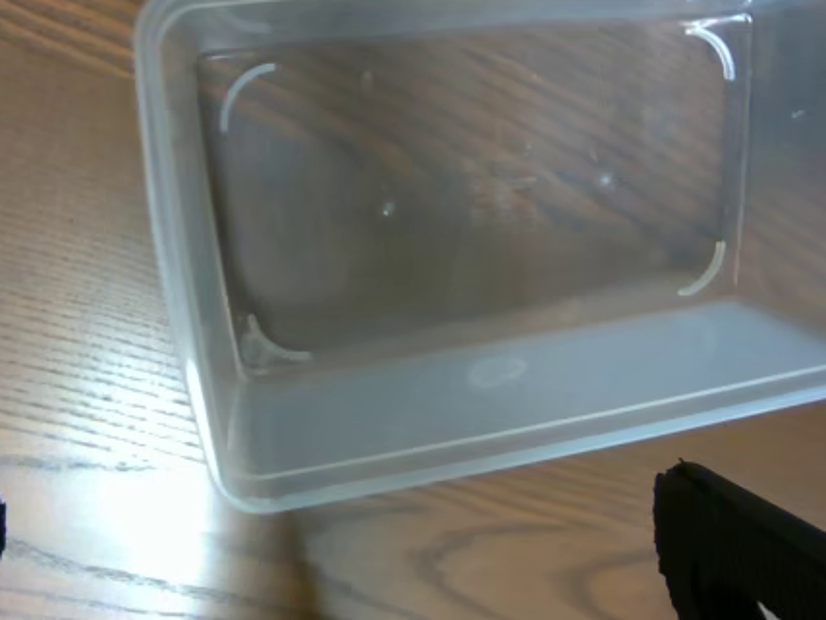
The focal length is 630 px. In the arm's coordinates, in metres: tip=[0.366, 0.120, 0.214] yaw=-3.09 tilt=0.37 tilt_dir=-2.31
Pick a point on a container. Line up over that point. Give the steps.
Container: at (529, 172)
Going straight down, the gripper lands at: (230, 253)
Error right in the picture ≈ 0.161 m
Error up in the picture ≈ 0.040 m
Picture right, in the arm's axes = (cos(yaw), sin(yaw)) = (cos(-3.09), sin(-3.09)) = (-0.999, -0.052)
Picture up, in the arm's axes = (-sin(yaw), cos(yaw)) = (0.052, -0.999)
Move = error right × picture right + error up × picture up = 0.161 × (-0.999, -0.052) + 0.040 × (0.052, -0.999) = (-0.159, -0.048) m
Target = tip + move = (0.366, 0.120) + (-0.159, -0.048) = (0.207, 0.072) m
Distance to move = √((-0.159)² + (-0.048)²) = 0.166 m
Lined up to begin with (within 0.02 m)? 0.166 ≥ 0.02, so no
